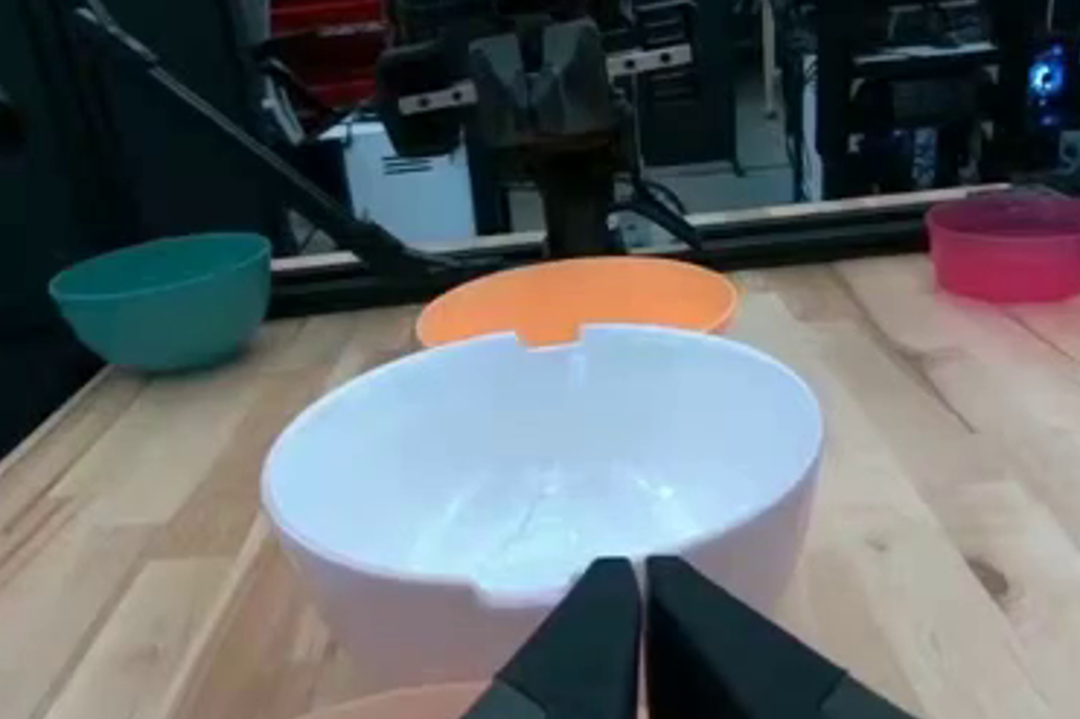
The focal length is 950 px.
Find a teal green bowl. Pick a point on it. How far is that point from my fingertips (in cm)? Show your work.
Where the fingertips would meet: at (636, 589), depth ≈ 10.9 cm
Teal green bowl: at (161, 304), depth ≈ 60.7 cm
Forward = object depth − fingertip depth = 60.7 − 10.9 = 49.8 cm
Right of the fingertips ≈ -25.8 cm
Down from the fingertips ≈ -9.9 cm
Straight-line distance = √(forward² + right² + down²) = √(49.8² + (-25.8)² + (-9.9)²) = 57.0 cm
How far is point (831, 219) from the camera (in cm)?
77.6
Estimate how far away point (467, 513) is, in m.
0.37
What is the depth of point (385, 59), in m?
0.55
